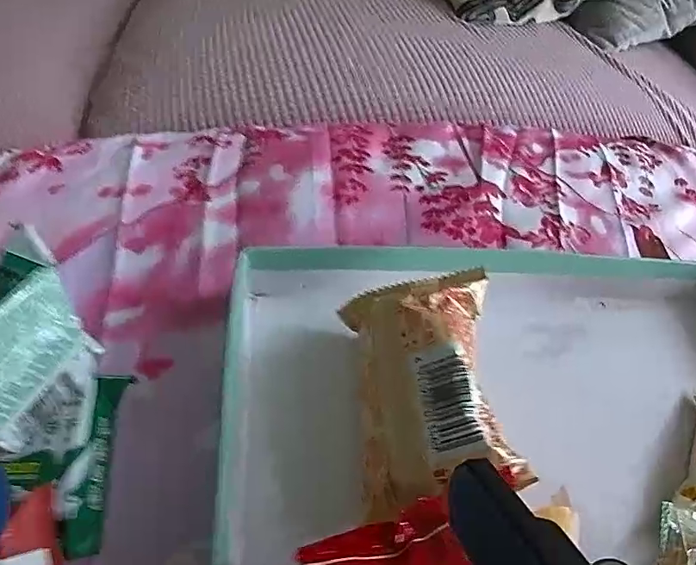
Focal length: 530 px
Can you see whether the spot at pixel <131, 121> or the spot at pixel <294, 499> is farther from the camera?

spot at pixel <131, 121>

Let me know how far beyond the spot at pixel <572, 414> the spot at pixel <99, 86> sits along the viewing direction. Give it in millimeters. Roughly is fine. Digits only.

219

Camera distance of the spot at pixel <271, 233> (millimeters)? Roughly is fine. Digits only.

277

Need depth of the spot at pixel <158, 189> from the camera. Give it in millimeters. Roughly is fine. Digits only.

296

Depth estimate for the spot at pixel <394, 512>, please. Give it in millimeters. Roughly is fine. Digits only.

171

